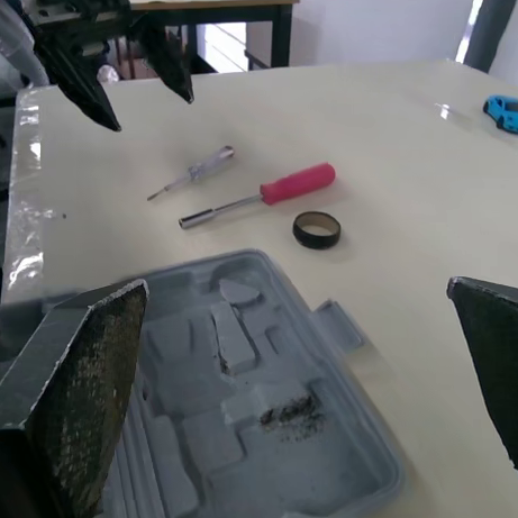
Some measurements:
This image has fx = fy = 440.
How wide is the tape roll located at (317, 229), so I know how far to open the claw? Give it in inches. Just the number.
1.7

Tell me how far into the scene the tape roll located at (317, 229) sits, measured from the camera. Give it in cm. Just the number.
39.6

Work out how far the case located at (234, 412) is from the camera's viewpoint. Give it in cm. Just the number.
24.3

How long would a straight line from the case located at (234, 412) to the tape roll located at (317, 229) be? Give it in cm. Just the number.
20.2

